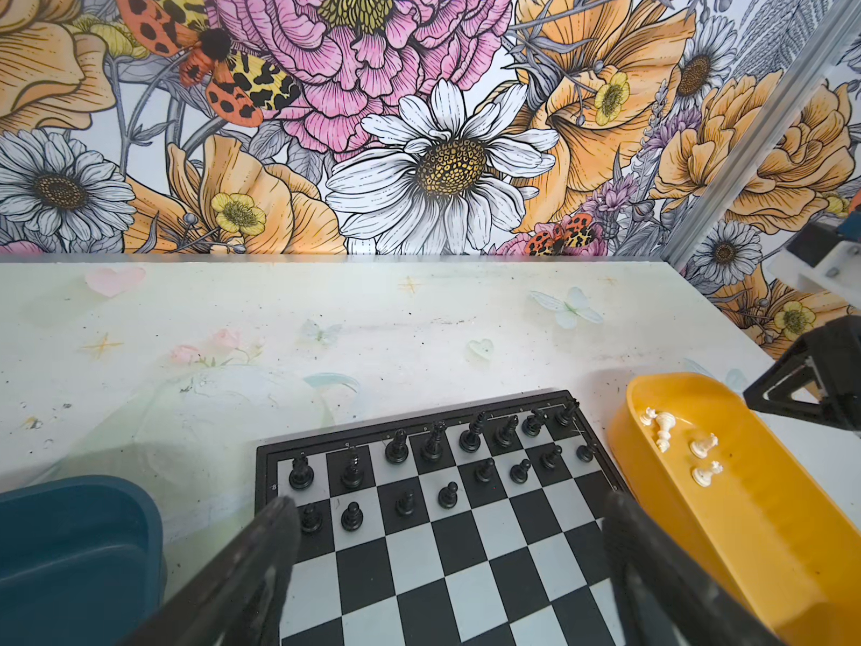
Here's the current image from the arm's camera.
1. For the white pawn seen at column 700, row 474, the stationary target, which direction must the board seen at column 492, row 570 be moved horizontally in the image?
right
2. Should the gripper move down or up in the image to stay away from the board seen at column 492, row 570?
up
